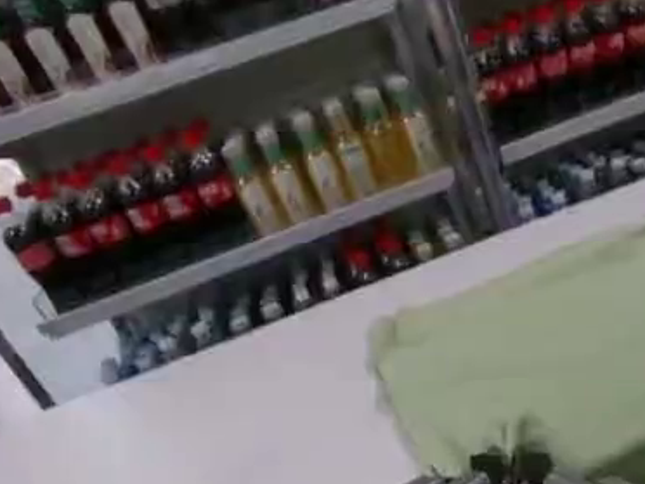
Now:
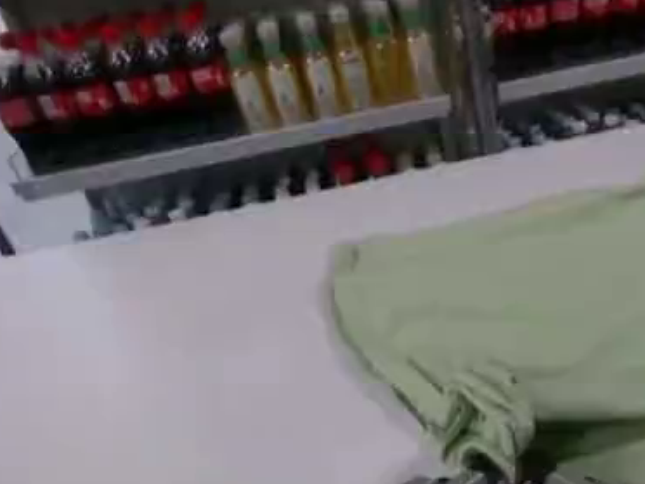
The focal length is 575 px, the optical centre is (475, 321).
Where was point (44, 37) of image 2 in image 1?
[58, 180]
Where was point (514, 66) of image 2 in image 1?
[512, 127]
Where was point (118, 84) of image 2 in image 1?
[130, 212]
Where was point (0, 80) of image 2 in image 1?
[19, 228]
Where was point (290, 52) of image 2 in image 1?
[291, 153]
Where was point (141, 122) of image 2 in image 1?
[154, 244]
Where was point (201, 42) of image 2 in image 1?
[205, 158]
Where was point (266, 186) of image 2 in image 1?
[284, 285]
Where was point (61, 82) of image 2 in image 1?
[77, 220]
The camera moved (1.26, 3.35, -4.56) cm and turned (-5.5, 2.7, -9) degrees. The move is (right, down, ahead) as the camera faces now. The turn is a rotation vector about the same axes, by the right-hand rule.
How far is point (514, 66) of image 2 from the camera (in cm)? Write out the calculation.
In image 1: (512, 127)
Lens distortion: small
Without the rotation = (512, 127) rotated by (5.5, -2.7, 9) degrees = (521, 71)
Parallax in x = 521 - 514 = 7 px, too small to triangulate
Depth by eye ≈ 127.7 cm
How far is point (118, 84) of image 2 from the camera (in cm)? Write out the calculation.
In image 1: (130, 212)
Lens distortion: small
Without the rotation = (130, 212) rotated by (5.5, -2.7, 9) degrees = (109, 91)
Parallax in x = 109 - 118 = -9 px, too small to triangulate
Depth by eye ≈ 109.2 cm
